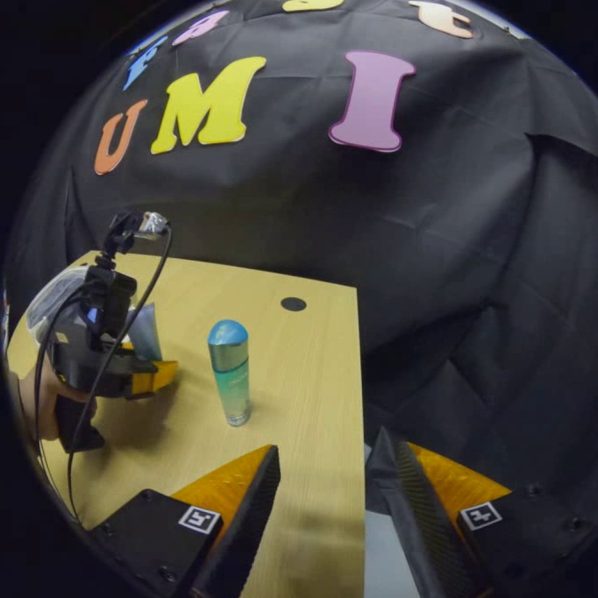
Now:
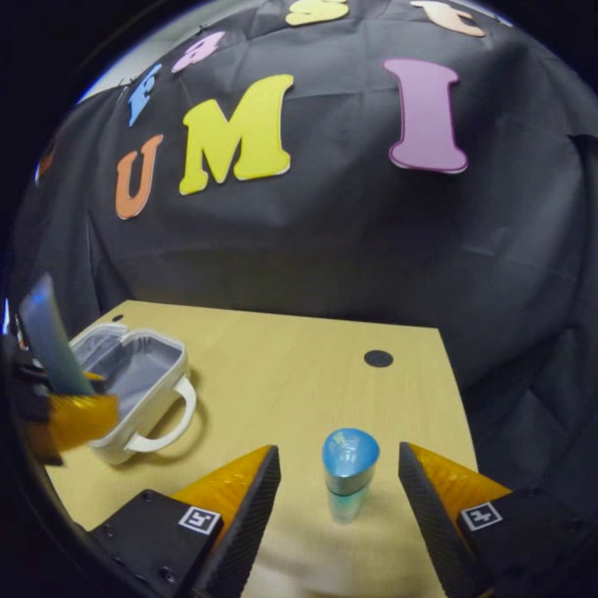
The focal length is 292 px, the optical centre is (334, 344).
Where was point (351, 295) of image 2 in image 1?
[281, 251]
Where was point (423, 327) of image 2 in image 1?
[343, 285]
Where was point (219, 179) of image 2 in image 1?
[185, 142]
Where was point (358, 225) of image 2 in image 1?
[295, 191]
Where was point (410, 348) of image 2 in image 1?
[324, 300]
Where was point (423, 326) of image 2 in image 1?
[343, 284]
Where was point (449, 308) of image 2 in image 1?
[368, 270]
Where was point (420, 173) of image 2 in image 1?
[355, 150]
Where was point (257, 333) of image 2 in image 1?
[194, 278]
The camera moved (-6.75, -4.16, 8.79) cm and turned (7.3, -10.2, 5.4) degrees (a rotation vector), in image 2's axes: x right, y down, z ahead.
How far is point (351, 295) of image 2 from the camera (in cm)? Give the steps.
Match in image 1: (281, 251)
Lens distortion: too large to triangulate
Depth by eye ≈ 68.1 cm
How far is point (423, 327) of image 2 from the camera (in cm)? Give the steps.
Match in image 1: (343, 285)
Lens distortion: too large to triangulate
Depth by eye ≈ 67.9 cm
